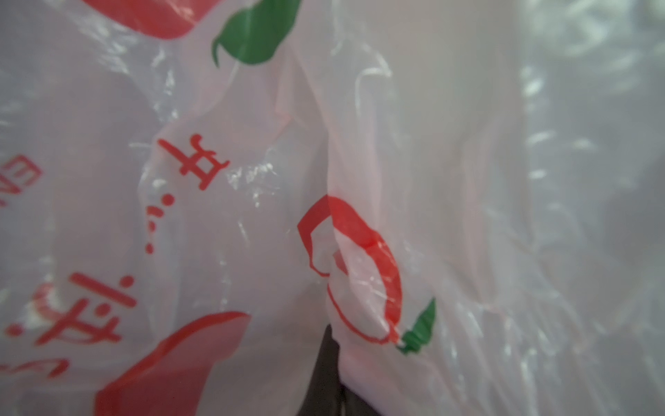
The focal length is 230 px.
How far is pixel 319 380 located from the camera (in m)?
0.062

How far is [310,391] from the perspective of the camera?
2.31 inches

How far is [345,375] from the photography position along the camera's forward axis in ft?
0.236
